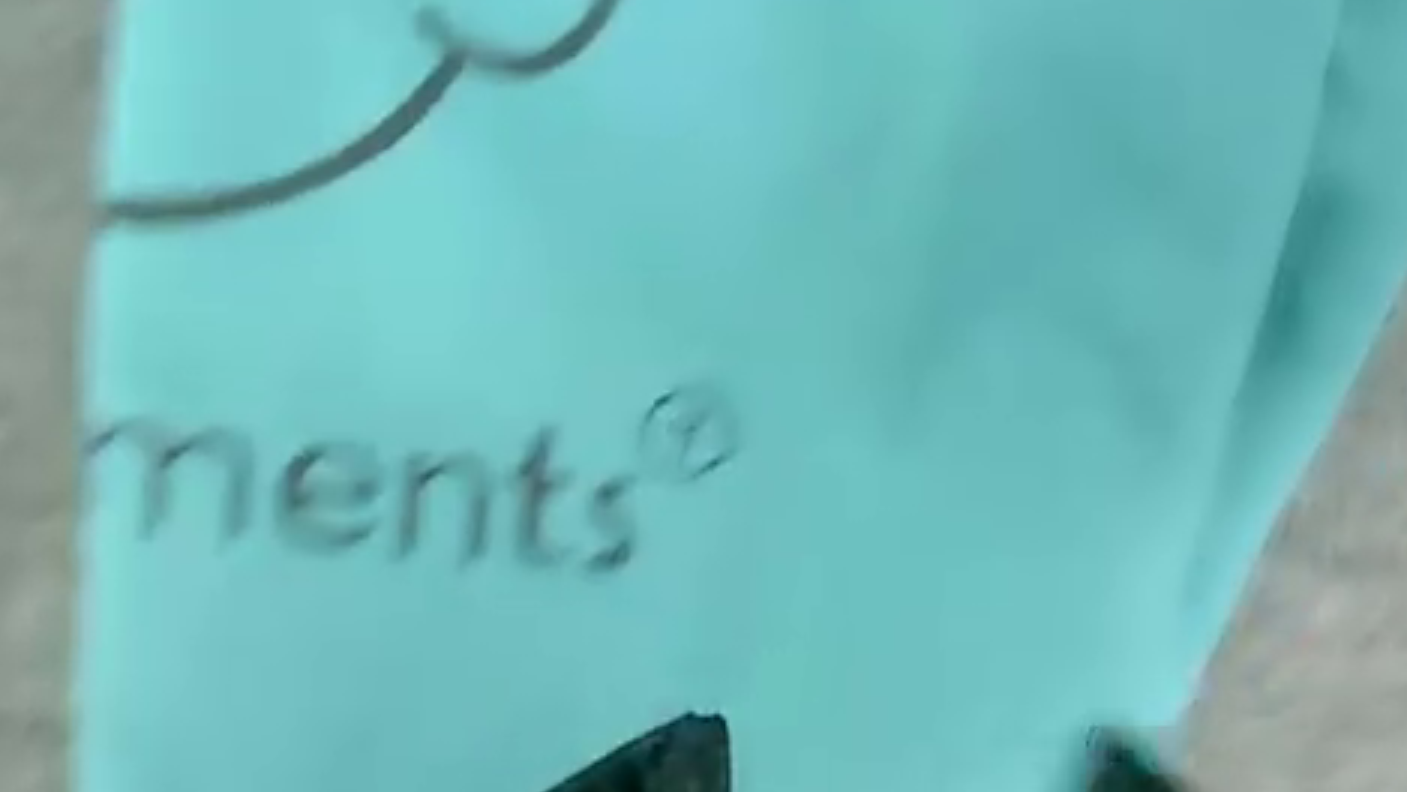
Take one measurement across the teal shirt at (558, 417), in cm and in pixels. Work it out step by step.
Actual span ≈ 16.9 cm
Edges: (86, 396), (1314, 452)
Span in pixels = sqrt((1314 - 86)^2 + (452 - 396)^2) = 1229 px
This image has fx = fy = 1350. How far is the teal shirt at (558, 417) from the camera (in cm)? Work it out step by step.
Depth = focal length * actual span / span in pixels = 1350 * 16.9 / 1229 = 18.6 cm
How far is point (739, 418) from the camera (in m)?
0.186
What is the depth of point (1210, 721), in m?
0.212
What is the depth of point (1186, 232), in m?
0.188
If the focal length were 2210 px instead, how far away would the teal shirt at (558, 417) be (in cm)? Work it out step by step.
Depth = focal length * actual span / span in pixels = 2210 * 16.9 / 1229 = 30.4 cm
